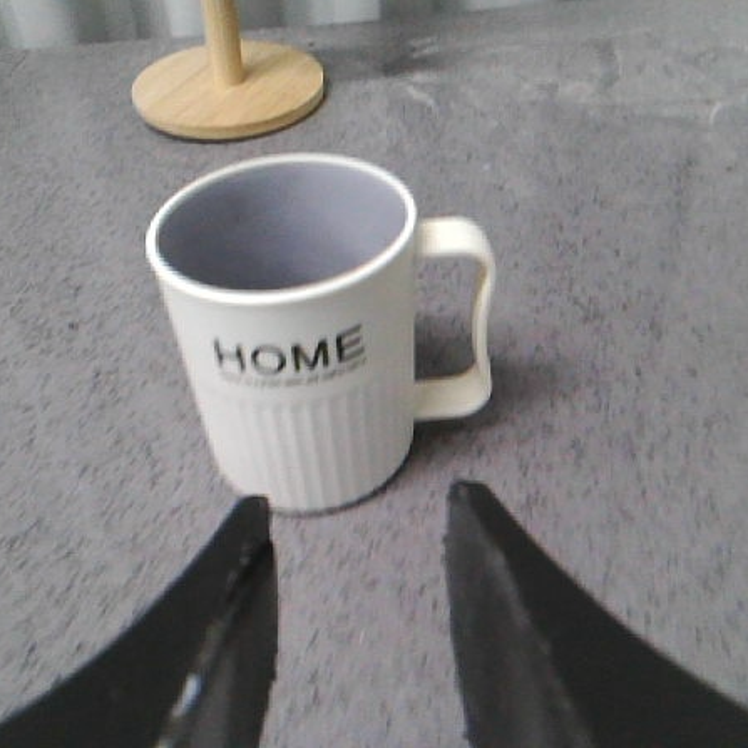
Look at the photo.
Q1. left or right of the gripper, the cup @ (295, 330)?
a) right
b) left
A1. b)

Q2. Estimate the distance from the camera to the cup @ (295, 330).
a) 15.1 centimeters
b) 21.7 centimeters
A2. b)

